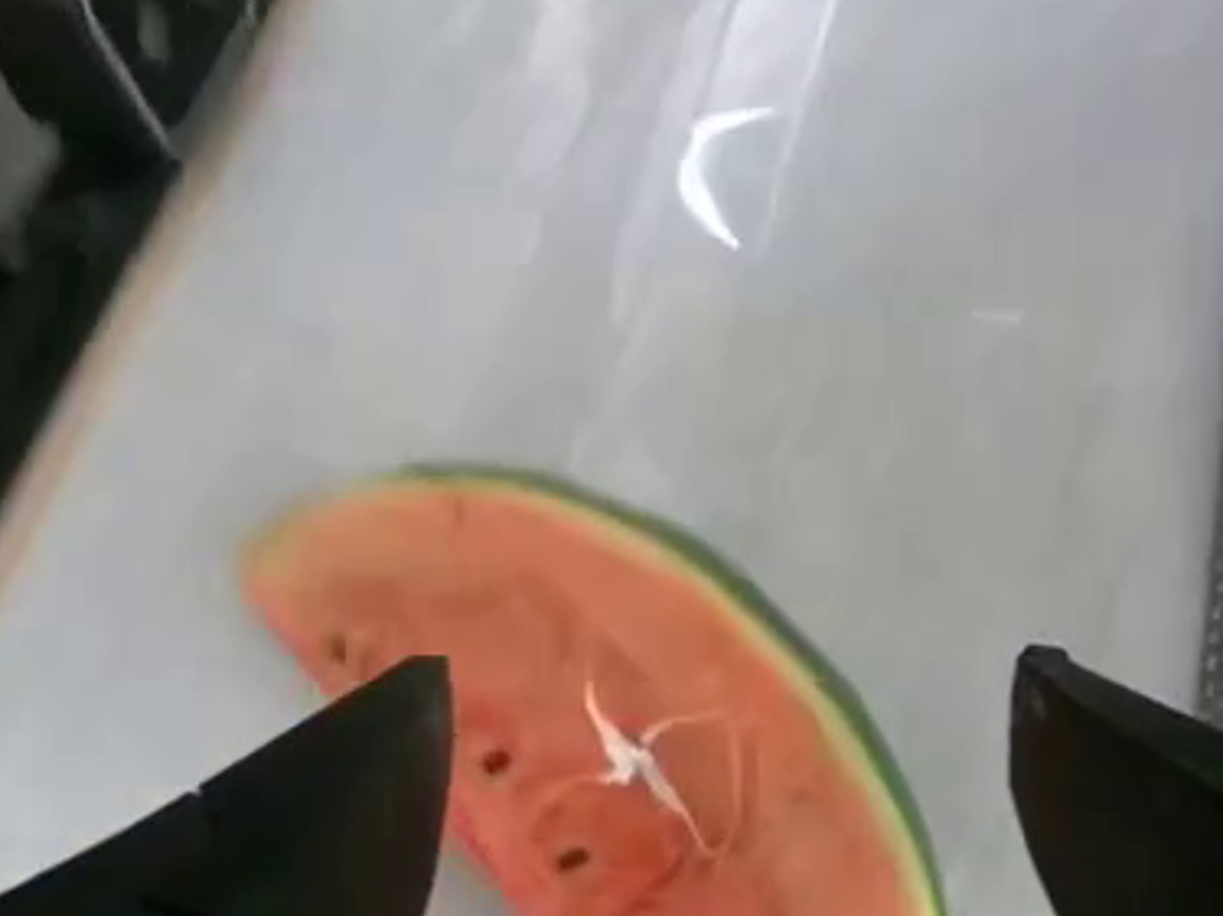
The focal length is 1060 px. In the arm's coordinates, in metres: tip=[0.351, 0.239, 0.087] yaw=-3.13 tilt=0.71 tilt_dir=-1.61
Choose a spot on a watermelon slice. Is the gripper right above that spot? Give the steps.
Watermelon slice: pixel (631, 780)
Going straight down, the gripper lands at: (699, 787)
Error right in the image ≈ -0.010 m
Error up in the image ≈ 0.001 m
Image right, in the arm's axes = (cos(yaw), sin(yaw)) = (cos(-3.13), sin(-3.13)) = (-1.000, -0.012)
Image up, in the arm's axes = (-sin(yaw), cos(yaw)) = (0.012, -1.000)
Move = error right × image right + error up × image up = -0.010 × (-1.000, -0.012) + 0.001 × (0.012, -1.000) = (0.010, -0.001) m
Goal = tip + move = (0.351, 0.239) + (0.010, -0.001) = (0.361, 0.238) m
Distance to move = √(0.010² + (-0.001)²) = 0.010 m
Lined up (within 0.02 m)? 0.010 < 0.02, so yes
